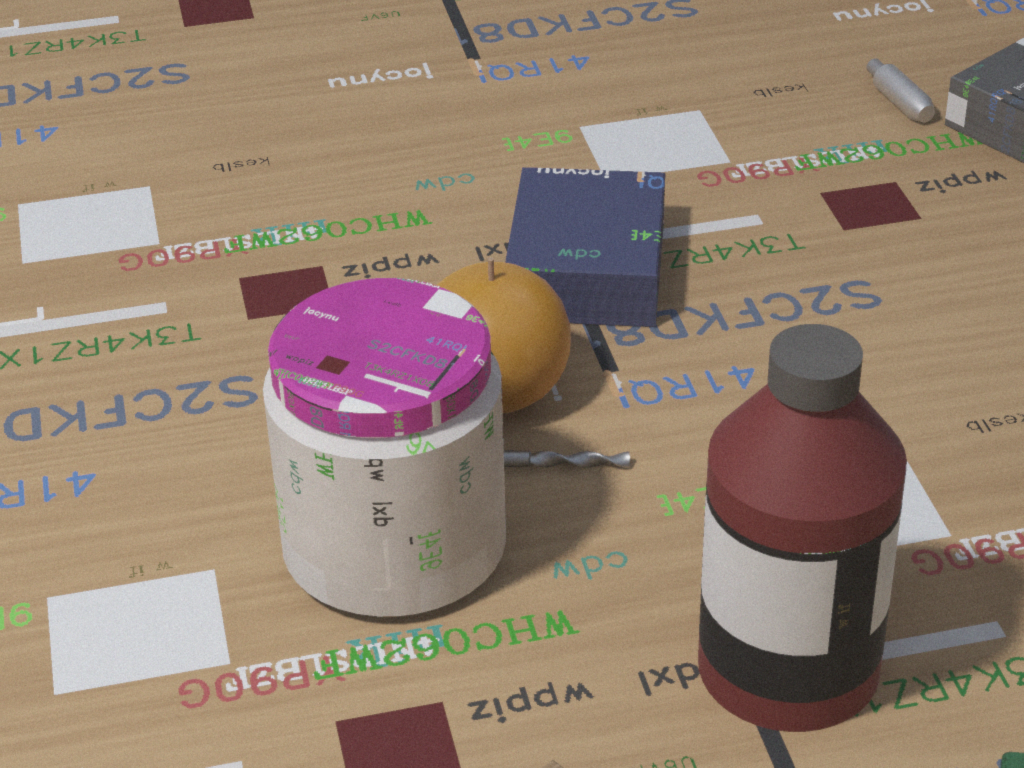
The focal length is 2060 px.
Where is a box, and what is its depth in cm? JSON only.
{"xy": [593, 240], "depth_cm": 92.2}
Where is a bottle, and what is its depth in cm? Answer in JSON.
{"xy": [800, 540], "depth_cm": 67.3}
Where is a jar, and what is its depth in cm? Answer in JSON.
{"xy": [386, 446], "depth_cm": 72.4}
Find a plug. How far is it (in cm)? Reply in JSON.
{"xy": [901, 91], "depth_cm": 105.2}
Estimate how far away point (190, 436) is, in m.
0.866
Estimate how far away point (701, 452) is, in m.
0.851
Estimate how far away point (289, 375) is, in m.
0.729
